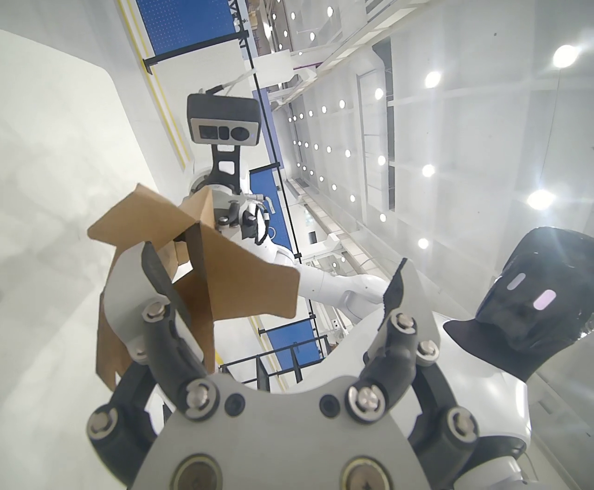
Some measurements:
Q1. Give me the range from the camera to pixel <473, 171>.
A1. About 3.07 metres

Q2. which of pixel <195, 71> and pixel <484, 120> does the camera see from farther away
A2. Pixel <484, 120>

Q3. does pixel <281, 361> sit further than 2.5 metres away from the lens
Answer yes or no.
A3. Yes

Q4. Is pixel <229, 229> less than 0.1 metres from the camera? Answer yes or no.
A4. No

Q5. I'd like the distance from the camera to pixel <495, 216>.
A5. About 2.96 metres

